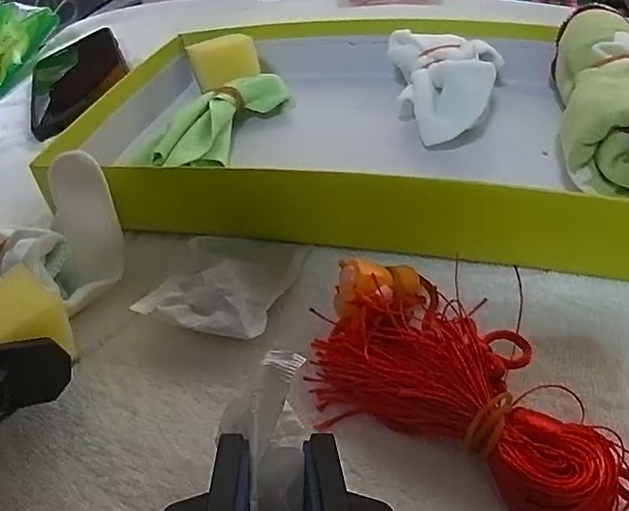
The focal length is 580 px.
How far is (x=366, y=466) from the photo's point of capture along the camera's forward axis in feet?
0.47

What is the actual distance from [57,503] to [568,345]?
0.16 m

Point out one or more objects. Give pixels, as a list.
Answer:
- clear plastic bag (274, 419)

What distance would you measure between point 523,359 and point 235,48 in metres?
0.22

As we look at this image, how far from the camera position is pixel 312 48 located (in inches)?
12.39

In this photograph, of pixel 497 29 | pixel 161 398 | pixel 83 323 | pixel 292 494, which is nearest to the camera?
pixel 292 494

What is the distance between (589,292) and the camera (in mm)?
177

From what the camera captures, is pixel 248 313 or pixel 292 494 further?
pixel 248 313

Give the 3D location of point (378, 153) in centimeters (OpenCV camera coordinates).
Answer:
(2.8, -4.4, 24.9)

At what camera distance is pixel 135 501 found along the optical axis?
0.14 meters

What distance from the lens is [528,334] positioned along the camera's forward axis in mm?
169

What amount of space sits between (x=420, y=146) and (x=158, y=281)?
0.12 metres

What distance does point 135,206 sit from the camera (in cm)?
22.8

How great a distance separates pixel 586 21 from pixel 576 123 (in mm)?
81

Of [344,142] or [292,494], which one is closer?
[292,494]

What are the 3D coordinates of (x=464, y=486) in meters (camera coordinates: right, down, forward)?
(0.039, 0.058, 0.136)

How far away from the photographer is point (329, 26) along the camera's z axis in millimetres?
306

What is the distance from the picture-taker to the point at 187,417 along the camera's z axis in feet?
0.54
